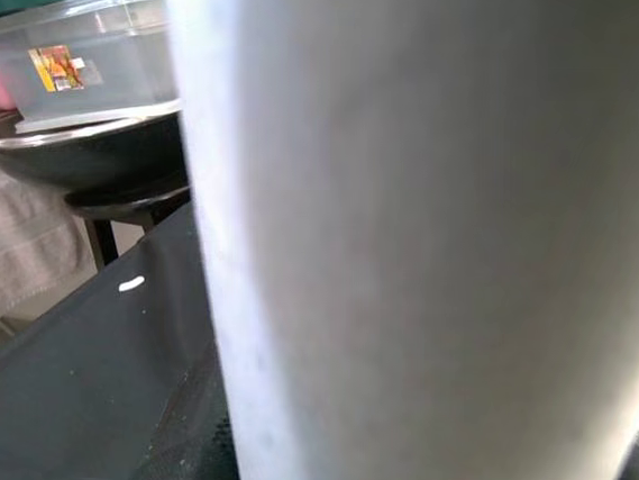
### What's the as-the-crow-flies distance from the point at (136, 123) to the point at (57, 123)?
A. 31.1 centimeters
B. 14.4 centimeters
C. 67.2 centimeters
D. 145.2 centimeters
B. 14.4 centimeters

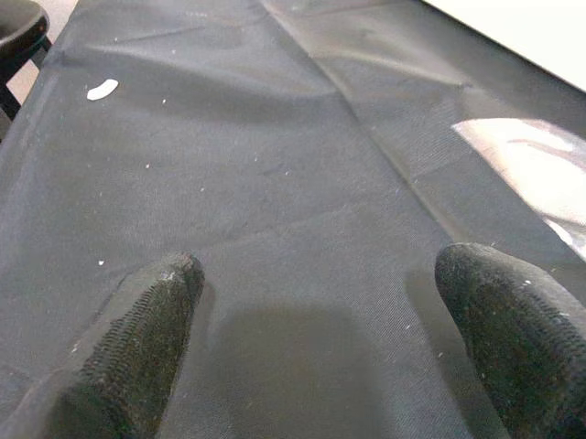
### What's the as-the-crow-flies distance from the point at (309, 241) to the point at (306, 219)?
1.2 centimeters

